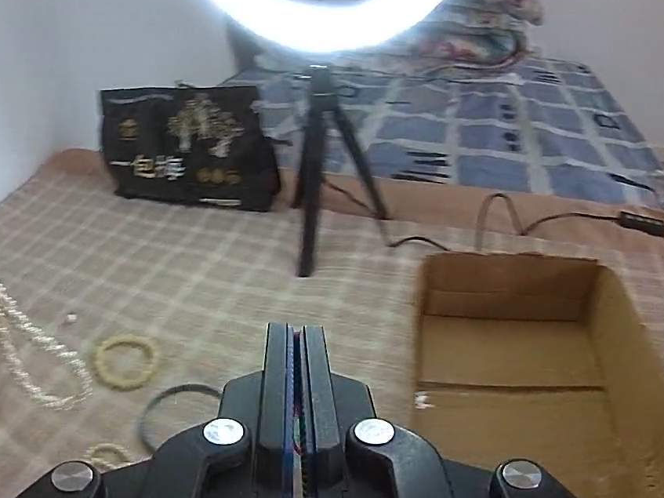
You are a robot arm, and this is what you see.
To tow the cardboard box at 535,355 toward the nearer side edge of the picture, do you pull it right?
yes
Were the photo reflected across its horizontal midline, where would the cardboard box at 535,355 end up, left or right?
right
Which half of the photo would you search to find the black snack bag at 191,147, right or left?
left
